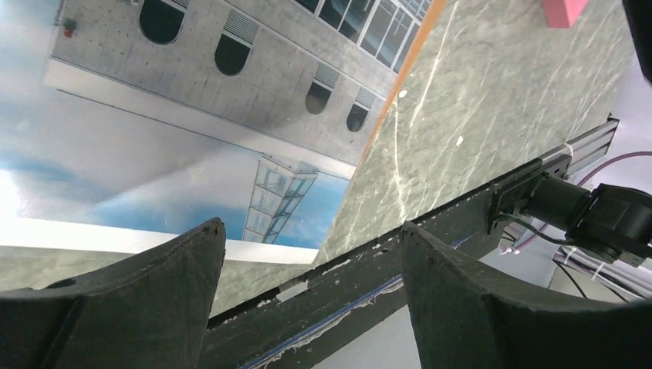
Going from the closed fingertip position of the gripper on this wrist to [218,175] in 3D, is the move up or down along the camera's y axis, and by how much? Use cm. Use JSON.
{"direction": "up", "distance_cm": 2.4}

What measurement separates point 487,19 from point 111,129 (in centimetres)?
29.5

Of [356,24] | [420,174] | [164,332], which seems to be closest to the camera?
[164,332]

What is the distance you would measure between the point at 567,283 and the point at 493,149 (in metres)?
0.649

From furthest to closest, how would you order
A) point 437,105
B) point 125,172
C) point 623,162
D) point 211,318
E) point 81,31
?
point 623,162 > point 437,105 > point 211,318 > point 125,172 > point 81,31

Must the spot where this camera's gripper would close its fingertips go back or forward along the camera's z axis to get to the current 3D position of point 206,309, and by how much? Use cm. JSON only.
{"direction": "back", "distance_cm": 2.4}

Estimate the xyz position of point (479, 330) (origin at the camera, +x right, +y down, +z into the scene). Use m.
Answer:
(0.033, 0.031, 0.071)

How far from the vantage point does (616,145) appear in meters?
0.614

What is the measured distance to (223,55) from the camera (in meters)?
0.168

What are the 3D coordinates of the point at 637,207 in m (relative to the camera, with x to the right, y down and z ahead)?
(0.350, 0.024, 0.368)

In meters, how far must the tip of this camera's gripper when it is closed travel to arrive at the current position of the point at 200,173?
0.078

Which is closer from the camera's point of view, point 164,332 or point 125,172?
point 164,332

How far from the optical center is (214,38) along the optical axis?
0.535 ft

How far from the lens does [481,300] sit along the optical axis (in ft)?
0.232

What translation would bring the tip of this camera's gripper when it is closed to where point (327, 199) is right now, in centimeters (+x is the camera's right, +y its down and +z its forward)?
(0.8, -0.8, 10.0)

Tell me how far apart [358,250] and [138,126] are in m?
0.212

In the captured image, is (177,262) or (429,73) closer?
(177,262)

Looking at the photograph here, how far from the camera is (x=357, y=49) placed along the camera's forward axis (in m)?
0.213

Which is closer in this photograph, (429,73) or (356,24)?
(356,24)

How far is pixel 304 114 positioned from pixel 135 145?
97mm

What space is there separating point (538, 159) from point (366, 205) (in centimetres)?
32.4

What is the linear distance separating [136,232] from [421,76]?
0.228 m

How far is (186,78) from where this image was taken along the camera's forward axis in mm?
163

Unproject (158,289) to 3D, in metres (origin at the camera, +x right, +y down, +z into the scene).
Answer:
(-0.045, 0.028, 0.089)

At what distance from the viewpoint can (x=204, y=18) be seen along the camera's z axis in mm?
157

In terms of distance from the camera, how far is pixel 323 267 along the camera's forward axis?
0.290 meters

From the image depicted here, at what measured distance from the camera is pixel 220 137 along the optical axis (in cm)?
18.5
